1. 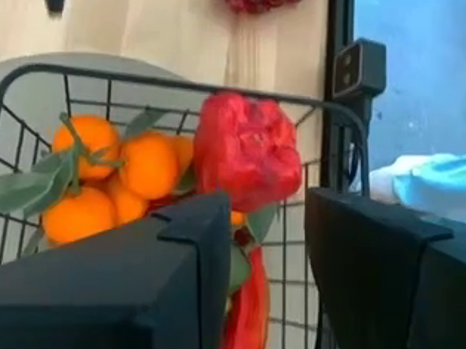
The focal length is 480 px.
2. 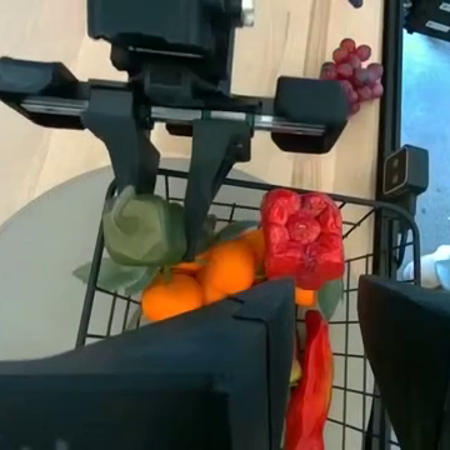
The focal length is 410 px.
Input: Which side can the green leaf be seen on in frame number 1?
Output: left
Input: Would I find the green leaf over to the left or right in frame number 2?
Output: right
